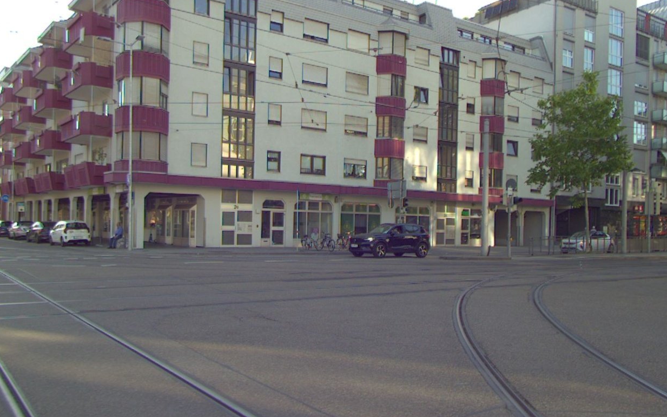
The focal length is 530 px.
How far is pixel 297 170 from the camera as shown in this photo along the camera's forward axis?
33.7 m

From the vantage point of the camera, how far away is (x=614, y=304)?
10.6 metres

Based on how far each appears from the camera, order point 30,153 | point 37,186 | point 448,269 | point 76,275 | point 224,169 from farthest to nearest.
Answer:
point 30,153
point 37,186
point 224,169
point 448,269
point 76,275

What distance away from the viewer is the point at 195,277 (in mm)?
13182

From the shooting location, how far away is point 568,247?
31.5 m

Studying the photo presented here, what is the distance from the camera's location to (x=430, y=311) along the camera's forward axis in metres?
9.21

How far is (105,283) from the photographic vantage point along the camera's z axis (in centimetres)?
1167

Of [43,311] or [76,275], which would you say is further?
[76,275]

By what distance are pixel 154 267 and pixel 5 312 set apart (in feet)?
24.6

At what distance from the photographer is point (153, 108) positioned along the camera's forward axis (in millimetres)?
27560

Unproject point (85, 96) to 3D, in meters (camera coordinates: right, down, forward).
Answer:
(-16.17, -7.01, 33.61)

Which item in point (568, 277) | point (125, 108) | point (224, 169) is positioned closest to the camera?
point (568, 277)

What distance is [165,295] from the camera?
993 centimetres

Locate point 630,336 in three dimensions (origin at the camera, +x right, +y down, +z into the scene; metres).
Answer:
(4.01, 1.68, 7.59)

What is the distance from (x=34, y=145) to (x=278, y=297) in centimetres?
3440

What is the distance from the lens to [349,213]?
119 ft

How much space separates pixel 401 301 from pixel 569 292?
175 inches

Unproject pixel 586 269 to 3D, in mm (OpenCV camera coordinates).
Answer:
(8411, 1967, 18596)

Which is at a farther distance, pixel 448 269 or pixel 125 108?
pixel 125 108

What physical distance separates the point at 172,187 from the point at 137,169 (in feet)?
8.77

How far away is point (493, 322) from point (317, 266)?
30.5ft

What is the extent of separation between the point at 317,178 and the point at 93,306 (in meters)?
25.0

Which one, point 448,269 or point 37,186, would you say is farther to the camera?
point 37,186
